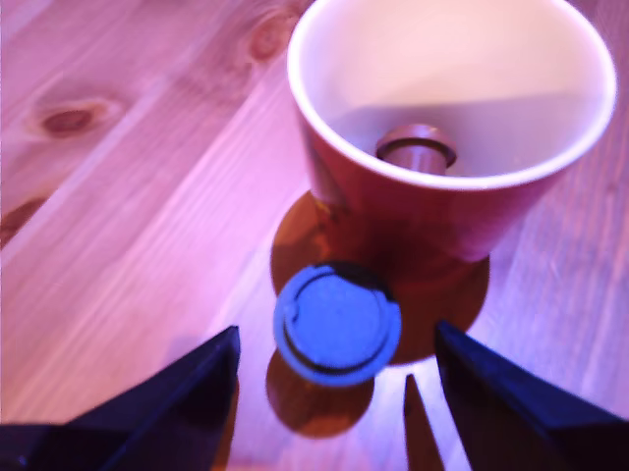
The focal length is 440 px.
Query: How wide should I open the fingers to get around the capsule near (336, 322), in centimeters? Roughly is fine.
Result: approximately 4 cm
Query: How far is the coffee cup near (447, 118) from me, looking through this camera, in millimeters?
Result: approximately 172 mm
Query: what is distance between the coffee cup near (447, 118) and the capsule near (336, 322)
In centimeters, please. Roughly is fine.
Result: approximately 10 cm
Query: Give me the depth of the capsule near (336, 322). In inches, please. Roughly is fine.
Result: approximately 5 in
